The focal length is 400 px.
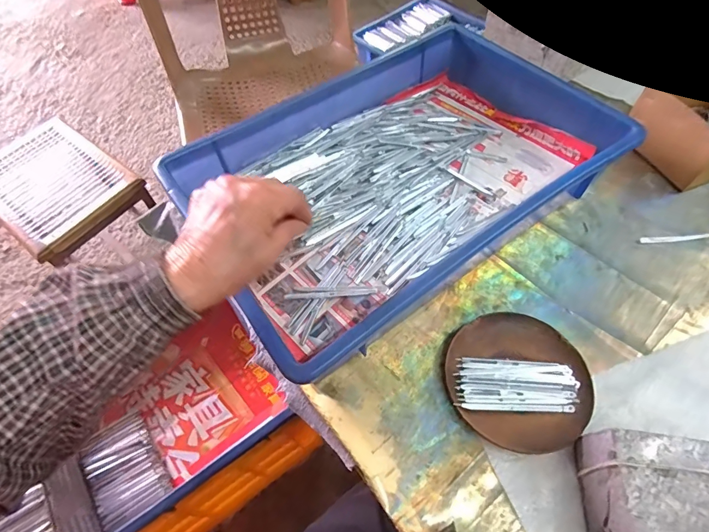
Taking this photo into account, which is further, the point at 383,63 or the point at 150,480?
the point at 150,480

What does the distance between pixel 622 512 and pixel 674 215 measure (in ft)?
1.106

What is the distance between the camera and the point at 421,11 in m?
1.058

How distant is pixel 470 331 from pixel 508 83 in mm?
334

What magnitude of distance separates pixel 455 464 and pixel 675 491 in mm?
138

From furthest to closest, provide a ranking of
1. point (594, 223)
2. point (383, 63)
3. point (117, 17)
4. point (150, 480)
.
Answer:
point (117, 17), point (150, 480), point (383, 63), point (594, 223)

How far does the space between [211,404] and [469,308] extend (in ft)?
1.431

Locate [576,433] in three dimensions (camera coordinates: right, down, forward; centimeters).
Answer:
(17.2, 13.0, 30.8)

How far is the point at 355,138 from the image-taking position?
483 mm

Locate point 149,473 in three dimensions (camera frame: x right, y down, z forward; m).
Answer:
(-0.290, 0.294, 0.559)

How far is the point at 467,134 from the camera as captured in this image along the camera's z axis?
50.0 centimetres

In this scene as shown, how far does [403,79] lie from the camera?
52.6 cm

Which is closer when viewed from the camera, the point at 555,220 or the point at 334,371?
the point at 334,371

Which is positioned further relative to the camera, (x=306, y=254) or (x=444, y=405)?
(x=306, y=254)

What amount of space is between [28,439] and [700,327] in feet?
1.742

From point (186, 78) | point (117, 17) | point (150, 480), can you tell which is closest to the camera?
point (150, 480)

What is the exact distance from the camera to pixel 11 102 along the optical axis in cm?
142.3

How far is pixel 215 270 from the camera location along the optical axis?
0.258 m

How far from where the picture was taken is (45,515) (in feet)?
1.578

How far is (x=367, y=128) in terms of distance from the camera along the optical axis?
0.492 m

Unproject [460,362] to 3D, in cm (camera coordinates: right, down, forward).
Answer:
(9.2, 8.4, 34.5)

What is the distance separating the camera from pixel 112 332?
0.231 meters

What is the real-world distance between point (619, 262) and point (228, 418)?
553 millimetres
